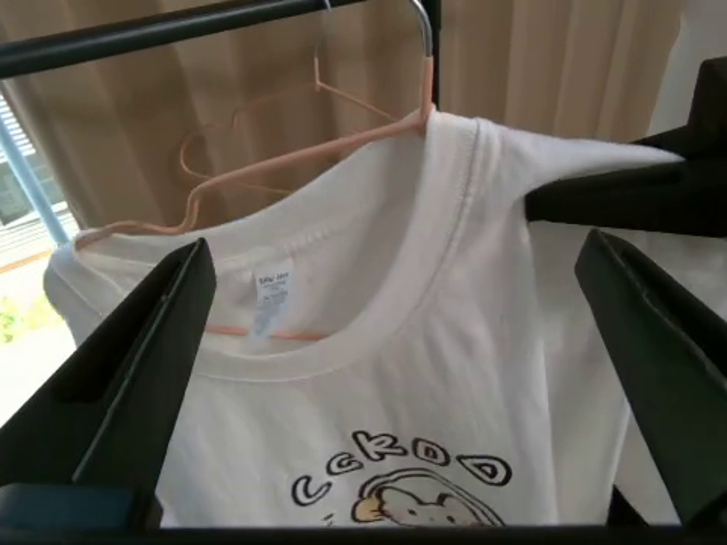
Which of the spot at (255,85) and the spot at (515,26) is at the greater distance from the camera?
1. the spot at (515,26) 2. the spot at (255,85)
1
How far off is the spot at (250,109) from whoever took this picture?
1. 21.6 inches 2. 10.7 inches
1
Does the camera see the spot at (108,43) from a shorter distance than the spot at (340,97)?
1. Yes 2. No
1
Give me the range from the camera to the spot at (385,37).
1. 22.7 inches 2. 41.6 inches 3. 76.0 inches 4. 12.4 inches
1
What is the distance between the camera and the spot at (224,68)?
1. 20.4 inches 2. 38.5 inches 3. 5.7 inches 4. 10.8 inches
1
